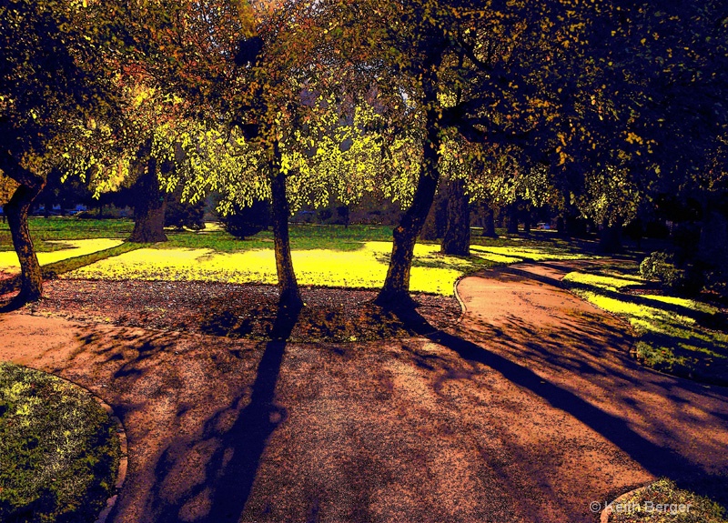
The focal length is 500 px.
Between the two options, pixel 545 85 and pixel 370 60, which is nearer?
pixel 545 85

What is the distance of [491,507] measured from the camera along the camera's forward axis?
574 centimetres

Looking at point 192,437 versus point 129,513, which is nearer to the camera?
point 129,513

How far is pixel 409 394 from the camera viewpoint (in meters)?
9.05

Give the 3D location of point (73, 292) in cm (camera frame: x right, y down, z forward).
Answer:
(-989, 105, 1711)

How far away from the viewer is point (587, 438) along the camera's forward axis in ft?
24.6

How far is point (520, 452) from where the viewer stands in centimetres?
704

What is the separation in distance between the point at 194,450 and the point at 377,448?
2.51 m

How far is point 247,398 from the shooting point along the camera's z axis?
28.4 feet

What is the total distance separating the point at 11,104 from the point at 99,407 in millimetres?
9592

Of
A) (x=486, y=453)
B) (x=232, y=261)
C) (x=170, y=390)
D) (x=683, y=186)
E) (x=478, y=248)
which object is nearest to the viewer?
(x=486, y=453)

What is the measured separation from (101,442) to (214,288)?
480 inches

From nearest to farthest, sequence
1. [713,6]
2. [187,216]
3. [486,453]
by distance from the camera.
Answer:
[486,453] → [713,6] → [187,216]

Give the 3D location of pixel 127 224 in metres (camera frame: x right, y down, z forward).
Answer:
(-25.84, -4.08, 55.06)

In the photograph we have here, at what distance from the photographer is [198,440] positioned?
7156 millimetres

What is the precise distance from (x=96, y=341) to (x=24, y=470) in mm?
5768

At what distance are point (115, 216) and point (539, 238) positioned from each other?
179ft

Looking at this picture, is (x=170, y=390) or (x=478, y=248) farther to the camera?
(x=478, y=248)

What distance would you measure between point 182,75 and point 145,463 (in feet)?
29.4

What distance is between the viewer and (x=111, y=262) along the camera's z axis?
2489 cm

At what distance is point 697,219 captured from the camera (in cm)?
2219

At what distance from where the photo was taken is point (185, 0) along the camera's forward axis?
12.5 metres

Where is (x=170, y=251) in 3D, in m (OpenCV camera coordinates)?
(-11.79, -0.61, 30.69)
